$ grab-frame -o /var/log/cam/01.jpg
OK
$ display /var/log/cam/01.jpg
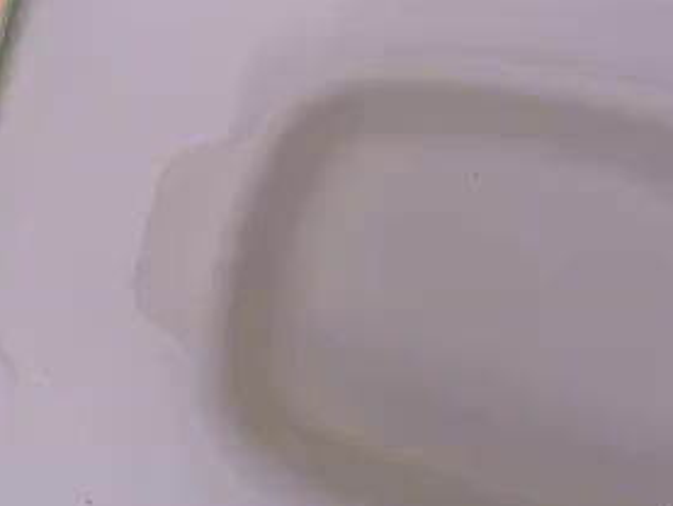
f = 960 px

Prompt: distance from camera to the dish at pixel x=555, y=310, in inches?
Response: It's about 12.8 in away.

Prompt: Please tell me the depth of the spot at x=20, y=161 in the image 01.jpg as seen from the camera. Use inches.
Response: Depth: 13.4 in.

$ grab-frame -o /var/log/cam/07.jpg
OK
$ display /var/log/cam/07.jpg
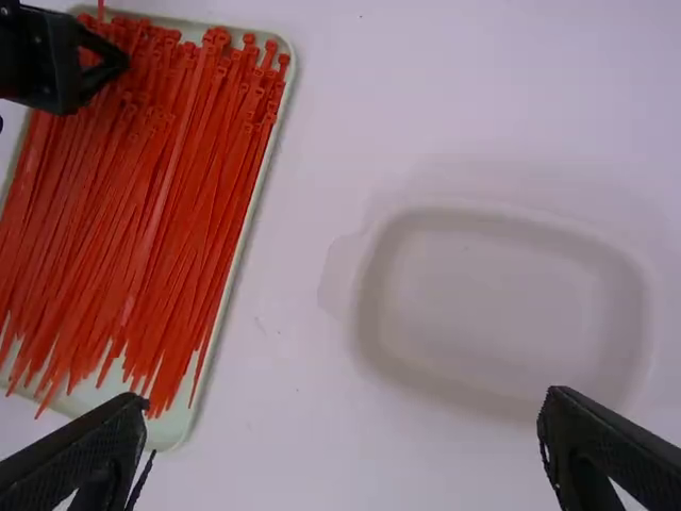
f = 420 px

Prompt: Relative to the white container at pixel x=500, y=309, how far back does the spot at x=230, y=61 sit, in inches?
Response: 2.2 in more distance.

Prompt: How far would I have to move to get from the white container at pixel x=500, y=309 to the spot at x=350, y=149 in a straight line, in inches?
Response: That's roughly 6.9 in.

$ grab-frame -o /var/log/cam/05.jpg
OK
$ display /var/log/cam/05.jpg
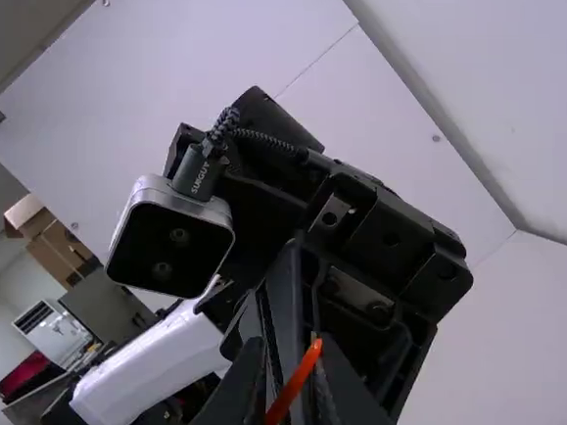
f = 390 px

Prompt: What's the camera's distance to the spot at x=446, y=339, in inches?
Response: Depth: 31.3 in.

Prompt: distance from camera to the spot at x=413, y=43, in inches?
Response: Roughly 30.2 in.

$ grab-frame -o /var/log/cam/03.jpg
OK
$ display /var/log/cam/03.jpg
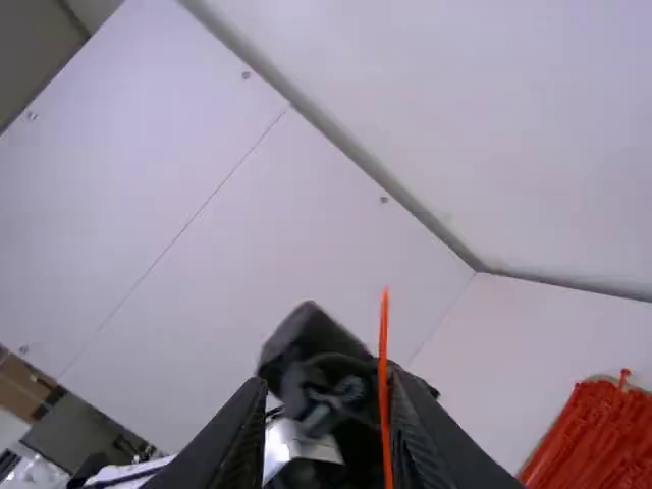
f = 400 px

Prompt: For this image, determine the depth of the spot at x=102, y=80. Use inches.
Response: Its depth is about 32.0 in.

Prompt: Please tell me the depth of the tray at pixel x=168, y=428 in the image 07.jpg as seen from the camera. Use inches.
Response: The camera is 14.0 in from the tray at pixel x=168, y=428 in the image 07.jpg.

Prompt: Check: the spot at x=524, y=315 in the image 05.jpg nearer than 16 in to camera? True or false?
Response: false

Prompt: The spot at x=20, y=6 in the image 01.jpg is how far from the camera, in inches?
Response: 13.5 in or so.

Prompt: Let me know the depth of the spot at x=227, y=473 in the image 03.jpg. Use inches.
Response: The depth is 2.4 in.

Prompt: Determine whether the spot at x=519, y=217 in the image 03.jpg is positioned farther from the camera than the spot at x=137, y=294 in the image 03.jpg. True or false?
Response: false

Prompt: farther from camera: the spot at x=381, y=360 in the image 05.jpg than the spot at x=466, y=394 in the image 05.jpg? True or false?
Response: false

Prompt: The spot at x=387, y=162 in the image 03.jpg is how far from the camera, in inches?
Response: The depth is 35.3 in.

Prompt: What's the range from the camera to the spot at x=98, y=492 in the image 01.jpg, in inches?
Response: The camera is 13.0 in from the spot at x=98, y=492 in the image 01.jpg.

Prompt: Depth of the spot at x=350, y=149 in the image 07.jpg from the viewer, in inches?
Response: 13.8 in, roughly.

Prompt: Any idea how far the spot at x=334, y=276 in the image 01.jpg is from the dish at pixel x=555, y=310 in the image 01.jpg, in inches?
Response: They're about 2.8 in apart.

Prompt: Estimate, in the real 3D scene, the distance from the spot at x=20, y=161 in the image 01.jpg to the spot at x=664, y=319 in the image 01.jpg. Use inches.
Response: Roughly 8.9 in.

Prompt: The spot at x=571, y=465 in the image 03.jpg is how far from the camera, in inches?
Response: Around 19.8 in.

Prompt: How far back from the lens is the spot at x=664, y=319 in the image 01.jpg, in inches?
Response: Somewhere near 12.7 in.

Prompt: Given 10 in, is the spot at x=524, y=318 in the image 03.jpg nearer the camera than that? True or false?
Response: false

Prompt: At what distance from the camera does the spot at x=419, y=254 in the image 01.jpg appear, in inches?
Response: Roughly 12.9 in from the viewpoint.

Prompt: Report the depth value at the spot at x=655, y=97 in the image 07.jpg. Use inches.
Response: That's 12.0 in.

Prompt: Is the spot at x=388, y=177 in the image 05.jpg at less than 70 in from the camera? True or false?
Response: true

